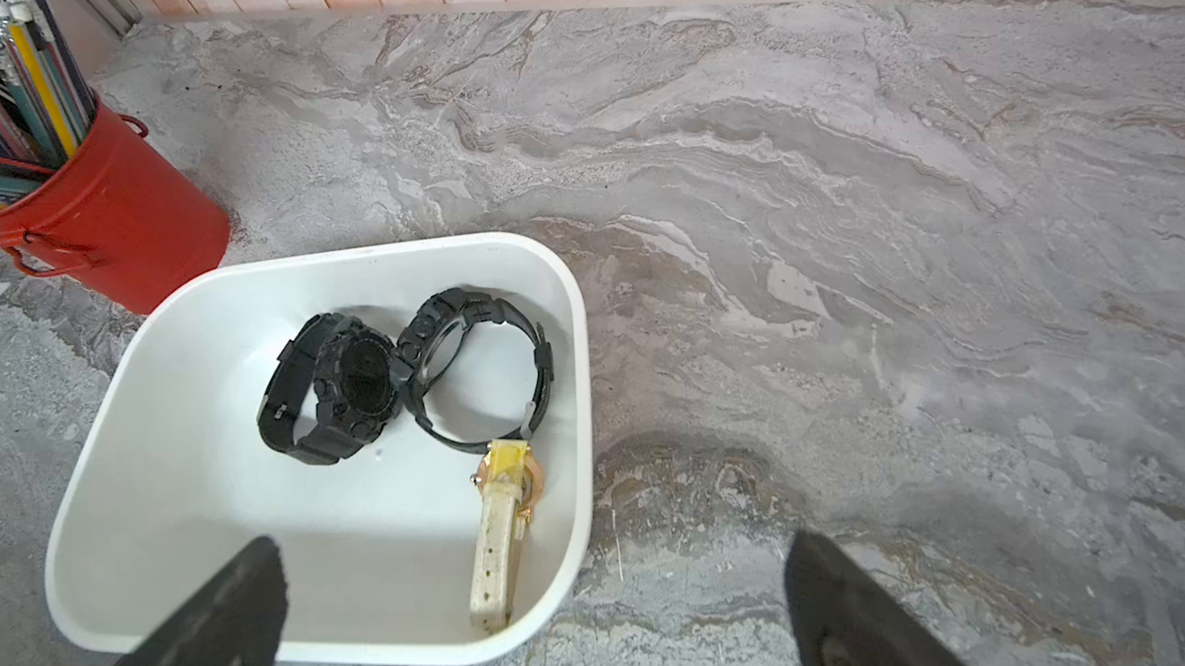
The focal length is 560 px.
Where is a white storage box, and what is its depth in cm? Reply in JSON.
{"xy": [182, 484], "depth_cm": 30.5}
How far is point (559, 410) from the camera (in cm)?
28.7
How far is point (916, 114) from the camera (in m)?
0.337
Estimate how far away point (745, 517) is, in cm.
25.2
